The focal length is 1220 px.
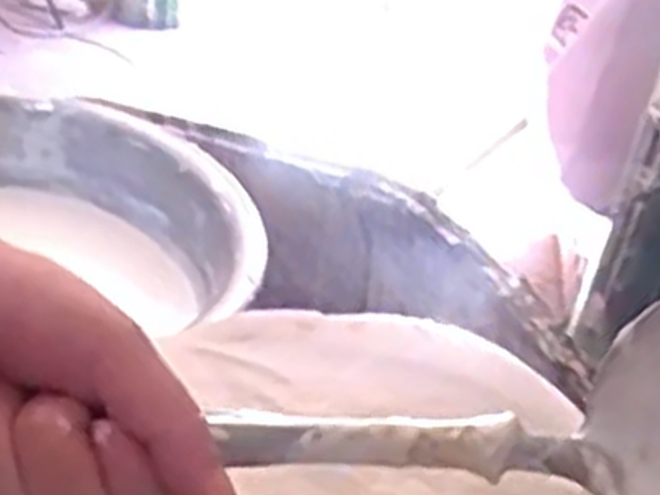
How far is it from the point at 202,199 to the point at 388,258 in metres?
0.27

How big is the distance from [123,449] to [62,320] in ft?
0.12

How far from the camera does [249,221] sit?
44.83 inches

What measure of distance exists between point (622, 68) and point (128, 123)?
63.6 cm

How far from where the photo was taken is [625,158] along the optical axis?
4.677 ft

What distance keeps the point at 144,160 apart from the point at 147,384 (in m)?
0.90

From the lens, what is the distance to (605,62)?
1.54 metres

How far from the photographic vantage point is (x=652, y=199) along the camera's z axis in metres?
1.33

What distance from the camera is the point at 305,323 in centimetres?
77.9

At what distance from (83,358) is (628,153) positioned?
117.7cm

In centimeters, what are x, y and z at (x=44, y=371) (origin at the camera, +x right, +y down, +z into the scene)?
(-7.6, 3.3, 32.6)

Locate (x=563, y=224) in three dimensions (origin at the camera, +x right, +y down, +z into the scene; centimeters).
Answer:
(53.9, -5.2, 280.8)

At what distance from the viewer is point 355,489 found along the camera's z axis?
0.65 metres

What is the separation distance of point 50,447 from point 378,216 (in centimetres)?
104.8

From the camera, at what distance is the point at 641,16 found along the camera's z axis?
1479 mm

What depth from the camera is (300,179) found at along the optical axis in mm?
1428

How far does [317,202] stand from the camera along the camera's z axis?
142.5 centimetres

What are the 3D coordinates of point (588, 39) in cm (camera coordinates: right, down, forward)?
(33.6, -27.1, 158.4)
